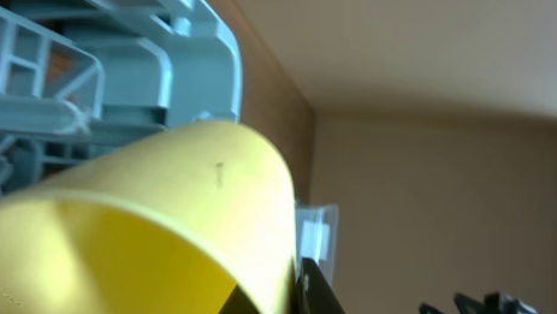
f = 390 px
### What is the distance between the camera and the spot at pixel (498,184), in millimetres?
949

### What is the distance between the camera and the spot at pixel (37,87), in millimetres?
181

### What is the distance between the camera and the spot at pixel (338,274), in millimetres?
1073

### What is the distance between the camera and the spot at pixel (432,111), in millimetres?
875

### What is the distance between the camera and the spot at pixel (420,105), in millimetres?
846

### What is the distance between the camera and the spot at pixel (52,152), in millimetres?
191

